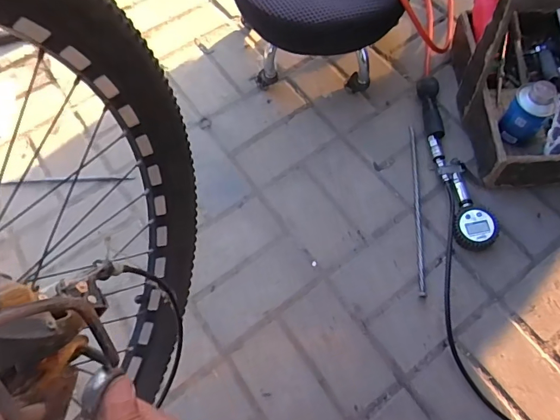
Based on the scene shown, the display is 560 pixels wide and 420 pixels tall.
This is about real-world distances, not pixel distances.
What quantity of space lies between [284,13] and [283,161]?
0.256 meters

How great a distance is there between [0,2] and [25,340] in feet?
0.659

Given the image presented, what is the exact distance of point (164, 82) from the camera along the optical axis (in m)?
0.411

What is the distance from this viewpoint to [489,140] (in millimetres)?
645

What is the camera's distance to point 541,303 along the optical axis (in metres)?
0.616

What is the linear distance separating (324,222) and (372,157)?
0.158 metres

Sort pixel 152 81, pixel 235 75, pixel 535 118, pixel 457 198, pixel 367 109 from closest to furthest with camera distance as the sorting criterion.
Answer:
pixel 152 81, pixel 535 118, pixel 457 198, pixel 367 109, pixel 235 75

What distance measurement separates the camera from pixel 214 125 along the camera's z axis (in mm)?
828

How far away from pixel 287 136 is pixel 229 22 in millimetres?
337

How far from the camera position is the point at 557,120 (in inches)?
25.54

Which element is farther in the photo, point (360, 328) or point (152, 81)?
point (360, 328)

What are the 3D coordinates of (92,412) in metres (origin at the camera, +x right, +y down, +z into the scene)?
(-0.107, 0.116, 0.257)

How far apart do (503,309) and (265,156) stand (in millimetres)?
487

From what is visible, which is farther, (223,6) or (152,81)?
(223,6)

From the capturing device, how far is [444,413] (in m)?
0.586

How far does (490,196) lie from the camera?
0.674m

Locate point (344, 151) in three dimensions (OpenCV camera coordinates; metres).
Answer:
(0.123, -0.111, 0.766)

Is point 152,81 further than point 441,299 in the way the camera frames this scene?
No

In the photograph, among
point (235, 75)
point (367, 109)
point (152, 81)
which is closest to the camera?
point (152, 81)

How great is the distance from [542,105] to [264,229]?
0.492 meters

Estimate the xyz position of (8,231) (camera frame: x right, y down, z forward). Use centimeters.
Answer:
(-48.2, 3.6, 80.1)

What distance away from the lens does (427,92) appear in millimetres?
757

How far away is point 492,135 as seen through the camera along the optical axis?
637 millimetres
